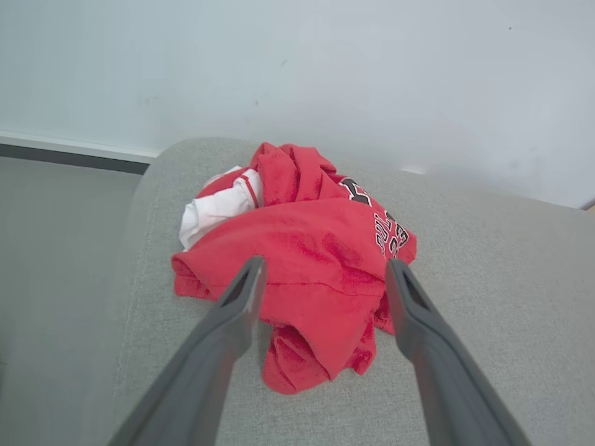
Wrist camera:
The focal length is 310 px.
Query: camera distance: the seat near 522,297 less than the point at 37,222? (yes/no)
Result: yes
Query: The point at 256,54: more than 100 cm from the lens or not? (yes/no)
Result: no
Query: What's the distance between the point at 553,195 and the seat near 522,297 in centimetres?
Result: 52.5
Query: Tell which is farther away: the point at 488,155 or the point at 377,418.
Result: point at 488,155
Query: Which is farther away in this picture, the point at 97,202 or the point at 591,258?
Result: point at 97,202
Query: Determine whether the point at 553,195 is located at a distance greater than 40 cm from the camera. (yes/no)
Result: yes
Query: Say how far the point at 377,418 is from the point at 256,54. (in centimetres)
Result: 53.3
